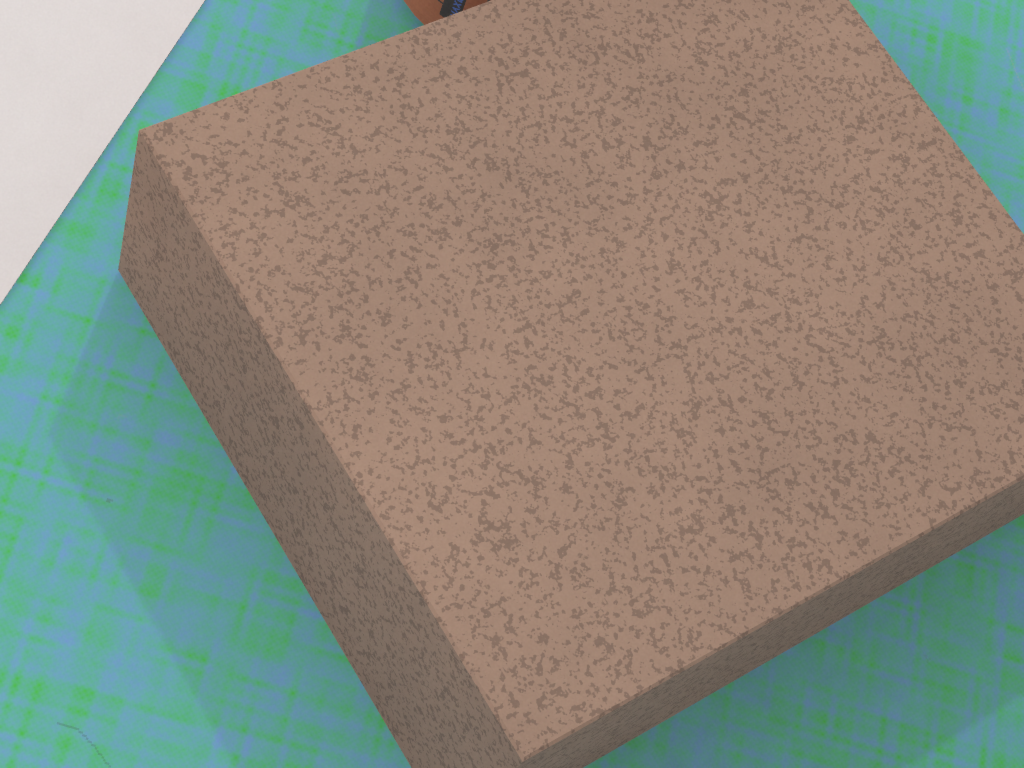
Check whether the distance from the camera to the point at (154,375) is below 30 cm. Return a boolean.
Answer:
false
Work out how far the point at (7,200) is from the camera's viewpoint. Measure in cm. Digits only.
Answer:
61.4
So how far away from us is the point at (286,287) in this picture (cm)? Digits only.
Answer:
53.6
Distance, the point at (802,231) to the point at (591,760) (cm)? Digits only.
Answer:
16.2
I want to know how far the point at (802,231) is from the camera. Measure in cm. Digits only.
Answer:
58.5
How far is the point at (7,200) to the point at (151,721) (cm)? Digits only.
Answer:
16.8
